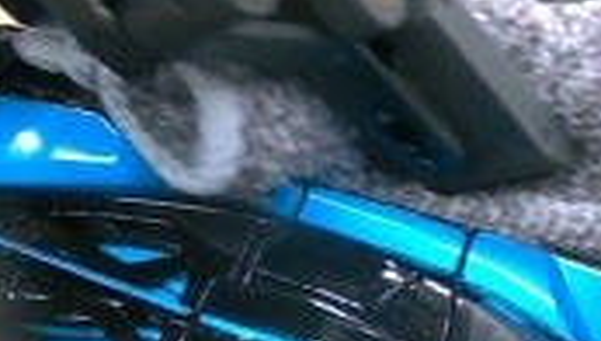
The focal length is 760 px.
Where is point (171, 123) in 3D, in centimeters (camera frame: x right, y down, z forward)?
(-1.7, -0.6, 10.0)

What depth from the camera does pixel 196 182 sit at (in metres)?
0.103

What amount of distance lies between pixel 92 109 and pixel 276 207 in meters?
0.032

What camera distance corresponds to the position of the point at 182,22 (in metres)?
0.077

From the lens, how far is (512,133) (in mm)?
104

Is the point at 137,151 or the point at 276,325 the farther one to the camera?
the point at 137,151

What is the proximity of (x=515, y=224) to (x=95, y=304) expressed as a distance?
6.0 centimetres

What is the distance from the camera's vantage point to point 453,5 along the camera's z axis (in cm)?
9.7

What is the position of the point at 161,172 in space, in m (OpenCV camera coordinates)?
(-0.020, 0.000, 0.106)

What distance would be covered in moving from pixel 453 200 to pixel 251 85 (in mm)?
37

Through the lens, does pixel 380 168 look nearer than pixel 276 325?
No

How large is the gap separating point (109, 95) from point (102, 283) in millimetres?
26

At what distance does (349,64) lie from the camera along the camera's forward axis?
95mm

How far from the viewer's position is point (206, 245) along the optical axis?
9.8 cm

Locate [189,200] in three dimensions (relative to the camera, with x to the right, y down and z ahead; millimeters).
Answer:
(-16, 4, 105)

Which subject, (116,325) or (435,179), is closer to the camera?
(116,325)

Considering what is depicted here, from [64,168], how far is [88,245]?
1.5cm

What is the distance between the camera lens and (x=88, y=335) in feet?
0.302

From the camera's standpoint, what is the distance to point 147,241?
0.100m

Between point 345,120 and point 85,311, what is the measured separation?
4.3 cm

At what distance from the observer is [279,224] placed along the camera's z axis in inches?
3.97
